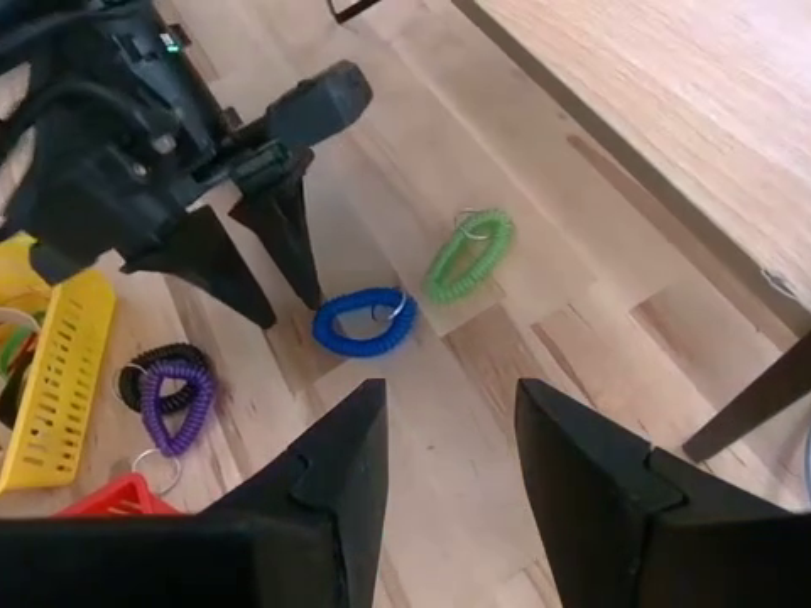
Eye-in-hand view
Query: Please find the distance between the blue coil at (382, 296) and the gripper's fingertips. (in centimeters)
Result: Distance is 21.0 cm.
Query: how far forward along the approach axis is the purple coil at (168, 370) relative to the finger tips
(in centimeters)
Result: 18.3 cm or so.
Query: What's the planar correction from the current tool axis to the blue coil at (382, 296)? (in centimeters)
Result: The in-plane displacement from the gripper axis to the blue coil at (382, 296) amounts to 2.6 cm to the left and 5.1 cm down.
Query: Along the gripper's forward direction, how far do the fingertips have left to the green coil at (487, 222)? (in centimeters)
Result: About 22.7 cm, forward only.
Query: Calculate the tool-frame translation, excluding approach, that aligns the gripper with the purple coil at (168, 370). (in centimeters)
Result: Go 14.9 cm to the left and 8.9 cm down.
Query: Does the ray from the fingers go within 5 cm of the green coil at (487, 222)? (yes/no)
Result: yes
